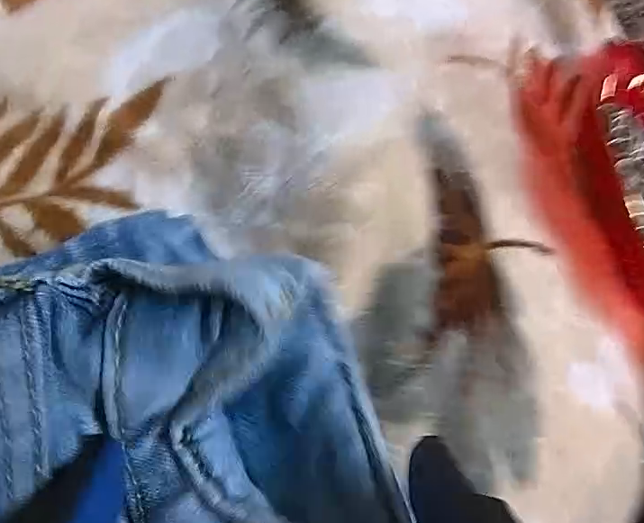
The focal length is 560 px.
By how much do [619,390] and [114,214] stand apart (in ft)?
0.781

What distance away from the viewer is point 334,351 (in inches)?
5.17

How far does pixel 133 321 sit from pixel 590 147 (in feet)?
0.815

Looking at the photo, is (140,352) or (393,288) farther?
(393,288)

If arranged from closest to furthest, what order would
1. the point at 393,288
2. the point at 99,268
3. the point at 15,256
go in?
the point at 99,268
the point at 15,256
the point at 393,288

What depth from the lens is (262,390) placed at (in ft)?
0.416

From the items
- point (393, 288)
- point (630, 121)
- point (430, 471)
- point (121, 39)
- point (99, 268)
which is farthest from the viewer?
point (630, 121)

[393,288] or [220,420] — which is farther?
[393,288]

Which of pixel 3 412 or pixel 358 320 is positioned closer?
pixel 3 412

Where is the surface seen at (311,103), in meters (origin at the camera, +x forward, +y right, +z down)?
(0.168, -0.003, -0.049)

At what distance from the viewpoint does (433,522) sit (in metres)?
0.091

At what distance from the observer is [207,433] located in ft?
0.399

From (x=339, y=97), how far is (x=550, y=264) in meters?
0.136

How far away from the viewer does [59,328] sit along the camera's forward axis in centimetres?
11.6

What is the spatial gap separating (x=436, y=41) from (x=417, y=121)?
0.063 metres

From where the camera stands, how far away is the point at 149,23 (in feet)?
0.646

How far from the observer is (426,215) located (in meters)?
0.181

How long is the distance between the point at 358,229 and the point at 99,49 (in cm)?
11.7

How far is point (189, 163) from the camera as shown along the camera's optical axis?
0.585 feet

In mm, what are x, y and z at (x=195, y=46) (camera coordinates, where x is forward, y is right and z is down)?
(197, -47, -83)

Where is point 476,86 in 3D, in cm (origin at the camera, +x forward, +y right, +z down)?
(27.0, 8.1, -9.0)

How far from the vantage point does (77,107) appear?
0.562 feet

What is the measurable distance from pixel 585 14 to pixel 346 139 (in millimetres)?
253
